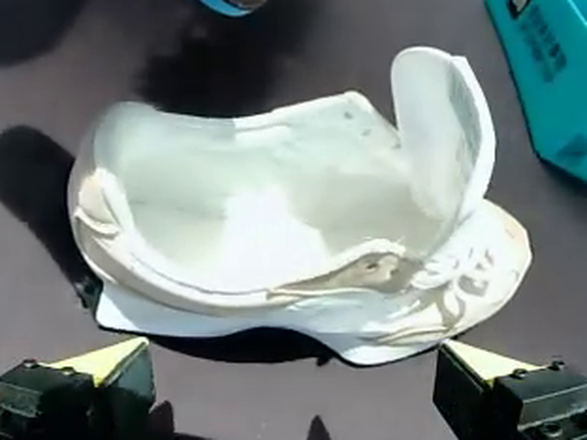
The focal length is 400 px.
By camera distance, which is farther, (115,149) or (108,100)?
(108,100)

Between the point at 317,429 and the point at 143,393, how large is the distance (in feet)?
0.472

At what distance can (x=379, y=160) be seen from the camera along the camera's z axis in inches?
7.32

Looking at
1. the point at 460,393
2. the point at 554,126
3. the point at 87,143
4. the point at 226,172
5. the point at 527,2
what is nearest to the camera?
the point at 460,393

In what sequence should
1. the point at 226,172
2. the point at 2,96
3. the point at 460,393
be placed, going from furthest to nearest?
the point at 2,96, the point at 226,172, the point at 460,393

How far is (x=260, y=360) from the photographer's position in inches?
8.68

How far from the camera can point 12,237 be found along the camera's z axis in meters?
0.203

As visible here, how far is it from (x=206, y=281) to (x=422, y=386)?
0.575ft

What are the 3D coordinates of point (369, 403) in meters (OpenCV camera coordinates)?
(0.047, 0.115, 0.225)

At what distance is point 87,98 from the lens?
26.1 centimetres

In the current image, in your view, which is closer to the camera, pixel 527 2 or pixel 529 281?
pixel 529 281

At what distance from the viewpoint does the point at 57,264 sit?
20.7 cm

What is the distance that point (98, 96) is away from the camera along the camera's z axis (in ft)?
0.867

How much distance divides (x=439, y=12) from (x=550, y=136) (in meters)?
0.239

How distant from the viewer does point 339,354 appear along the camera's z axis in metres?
0.229

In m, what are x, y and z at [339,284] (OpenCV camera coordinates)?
(0.017, 0.024, 0.147)

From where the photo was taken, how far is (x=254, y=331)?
0.746 ft

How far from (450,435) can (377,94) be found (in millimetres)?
292

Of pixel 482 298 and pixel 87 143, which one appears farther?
pixel 482 298

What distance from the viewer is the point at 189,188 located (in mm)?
177

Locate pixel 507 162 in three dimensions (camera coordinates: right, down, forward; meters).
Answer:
(0.222, -0.058, 0.366)

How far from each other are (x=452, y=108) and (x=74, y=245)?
0.217m

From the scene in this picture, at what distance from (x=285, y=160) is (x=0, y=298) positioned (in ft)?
0.612
